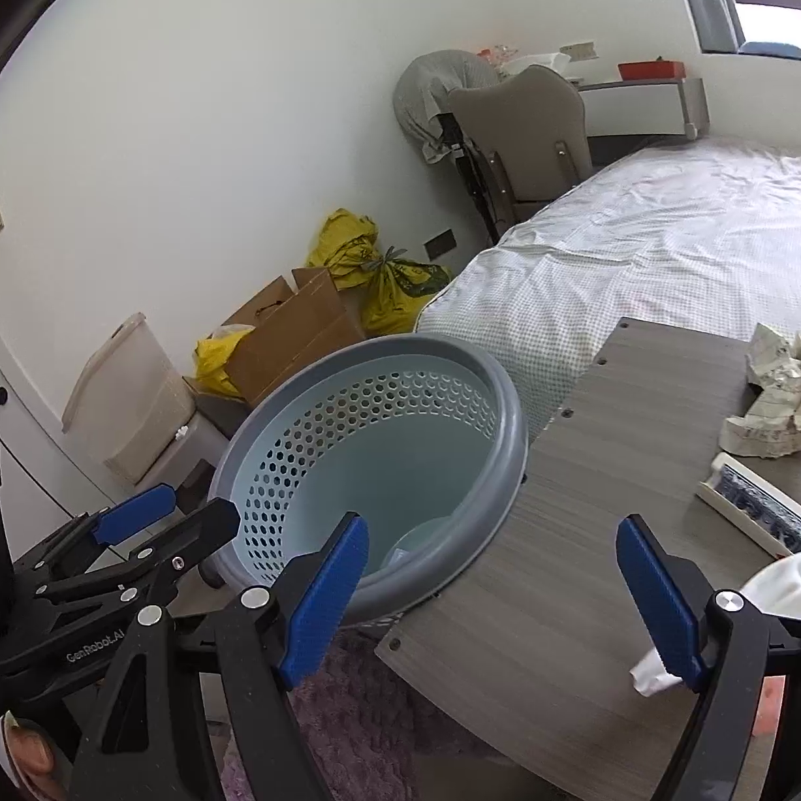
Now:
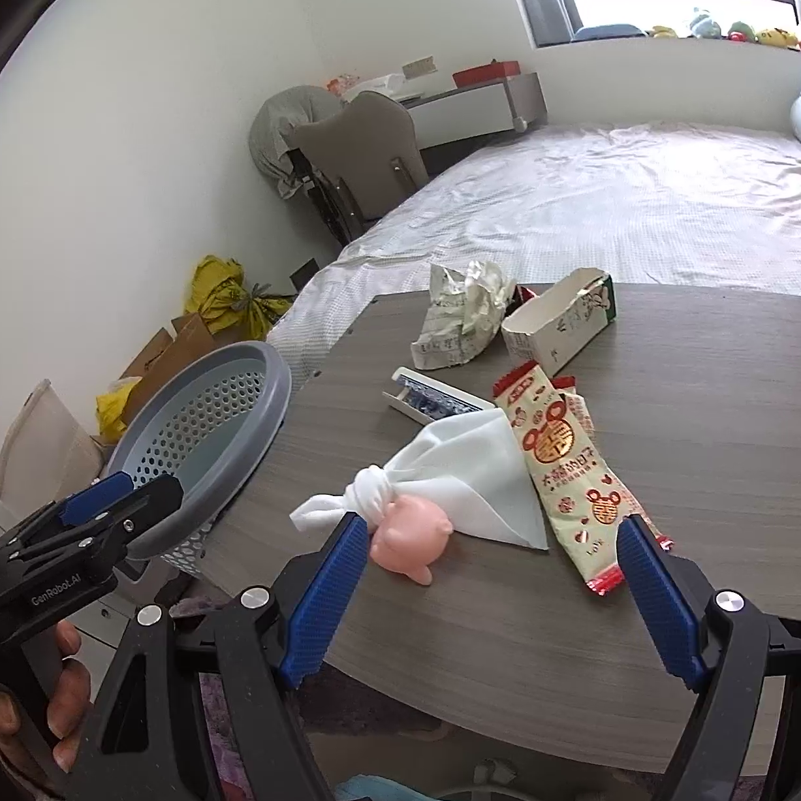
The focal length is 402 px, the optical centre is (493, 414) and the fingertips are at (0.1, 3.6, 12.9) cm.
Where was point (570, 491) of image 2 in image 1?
out of view
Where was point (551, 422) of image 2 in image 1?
out of view
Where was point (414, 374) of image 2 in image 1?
[736, 464]
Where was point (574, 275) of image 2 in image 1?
out of view
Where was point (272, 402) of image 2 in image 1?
[514, 448]
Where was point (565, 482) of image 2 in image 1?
out of view
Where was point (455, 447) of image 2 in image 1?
out of view
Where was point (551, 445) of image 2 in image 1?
out of view
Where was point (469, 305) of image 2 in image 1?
out of view
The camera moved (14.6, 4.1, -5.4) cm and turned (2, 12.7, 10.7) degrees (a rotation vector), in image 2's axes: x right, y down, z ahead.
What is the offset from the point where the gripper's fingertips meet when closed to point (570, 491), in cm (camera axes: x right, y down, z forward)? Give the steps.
Match in image 1: out of view, so can't triangulate
Depth by eye ≈ 16.0 cm
Right of the camera = (x − centre x) × depth ÷ focal length = (570 − 493) × 16.0 ÷ 402 = 3.1 cm
Down from the camera = (y − centre y) × depth ÷ focal length = (491 − 414) × 16.0 ÷ 402 = 3.1 cm
From the fingertips = (right, down, depth) − fingertips = (3.1, 3.1, 16.0) − (0.1, 3.6, 12.9) = (3.0, -0.5, 3.1) cm
Would closing now pinch that exact spot? no
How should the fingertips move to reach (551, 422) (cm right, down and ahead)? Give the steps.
Match in image 1: out of view, so can't triangulate
Depth by eye ≈ 18.4 cm
Right of the camera = (x − centre x) × depth ÷ focal length = (551 − 493) × 18.4 ÷ 402 = 2.7 cm
Down from the camera = (y − centre y) × depth ÷ focal length = (422 − 414) × 18.4 ÷ 402 = 0.4 cm
From the fingertips = (right, down, depth) − fingertips = (2.7, 0.4, 18.4) − (0.1, 3.6, 12.9) = (2.6, -3.2, 5.5) cm
Would closing now pinch that exact spot? no
